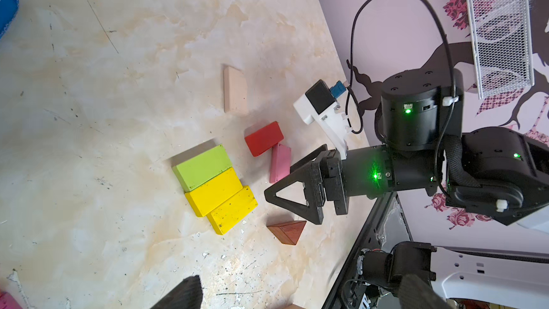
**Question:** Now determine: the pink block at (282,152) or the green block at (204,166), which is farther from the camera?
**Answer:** pink block

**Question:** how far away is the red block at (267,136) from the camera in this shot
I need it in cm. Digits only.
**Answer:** 32.4

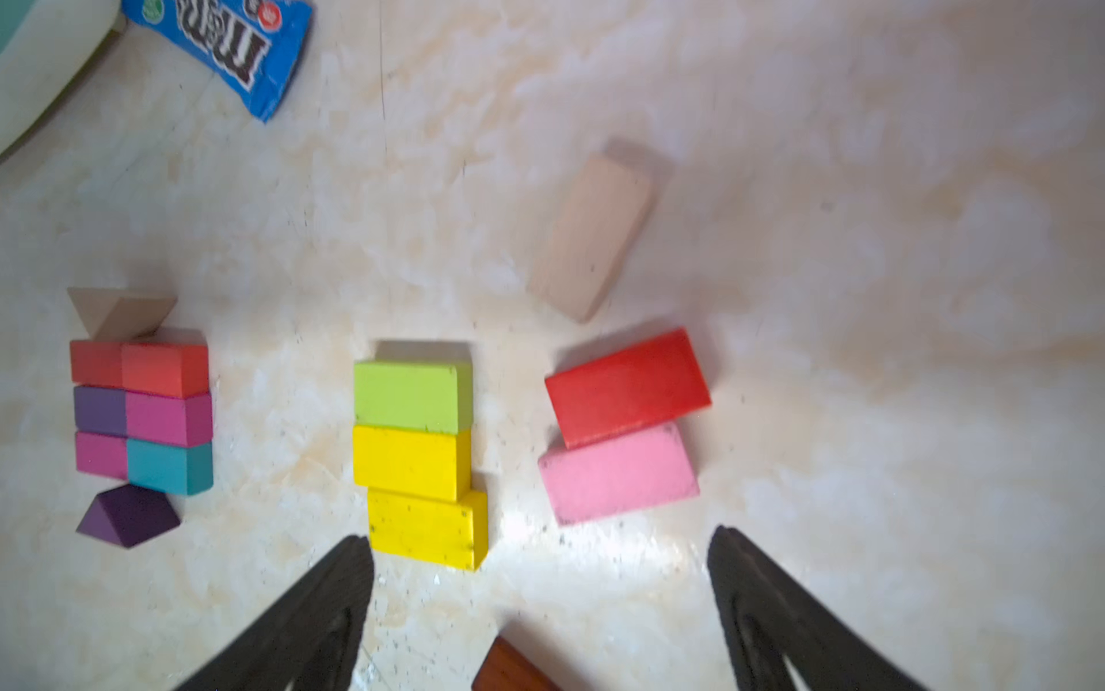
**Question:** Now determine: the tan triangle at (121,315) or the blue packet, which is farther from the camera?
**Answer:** tan triangle

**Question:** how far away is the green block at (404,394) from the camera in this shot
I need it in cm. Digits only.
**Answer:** 19.0

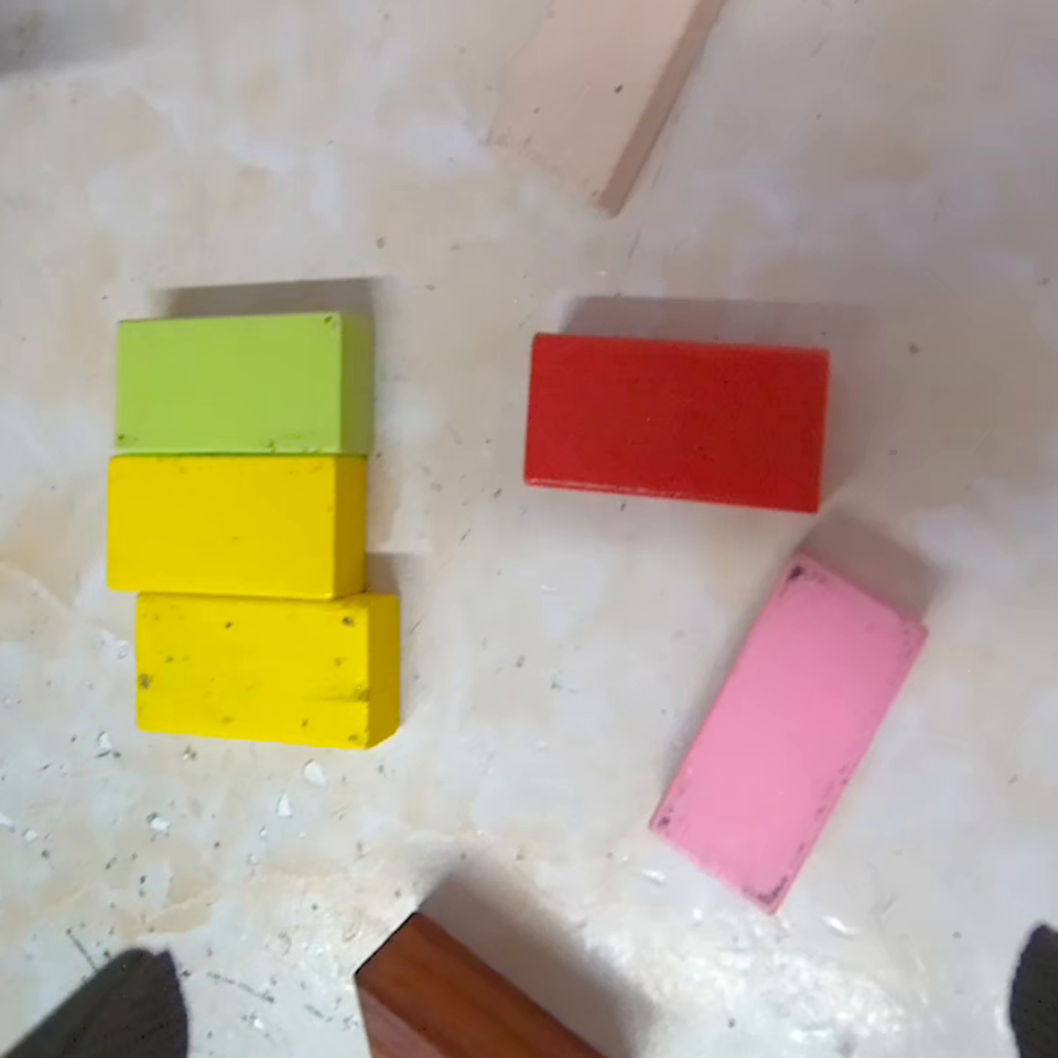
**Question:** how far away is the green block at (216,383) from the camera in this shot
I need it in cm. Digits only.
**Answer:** 21.1

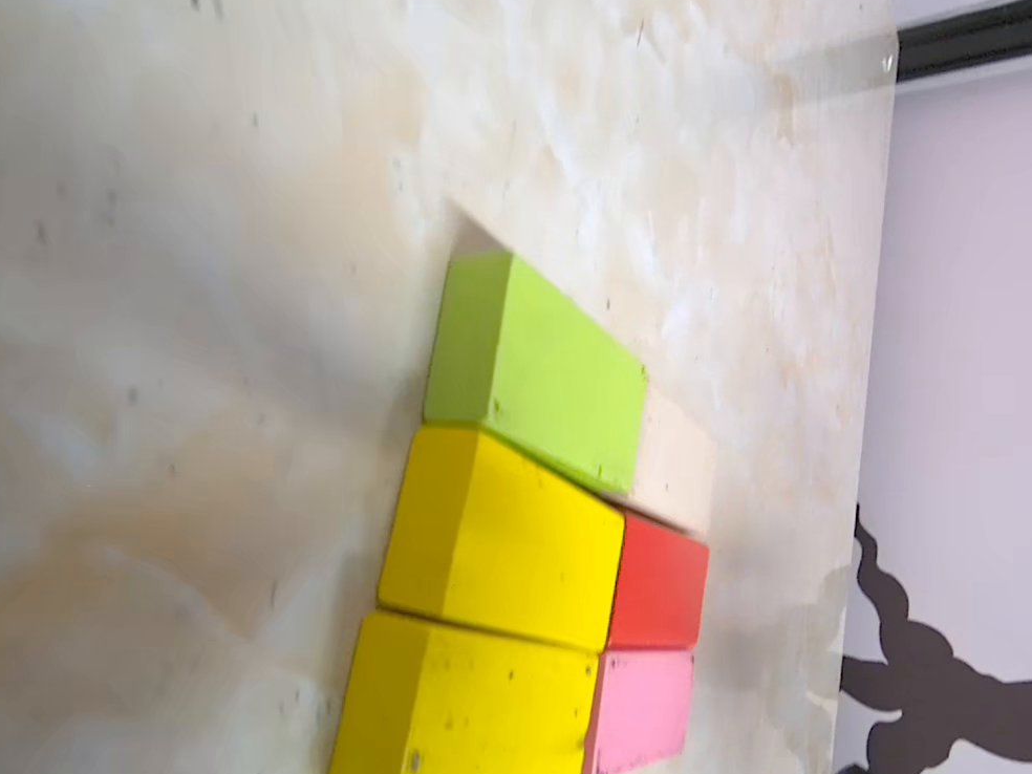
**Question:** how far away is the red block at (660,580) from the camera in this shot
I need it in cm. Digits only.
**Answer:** 18.0

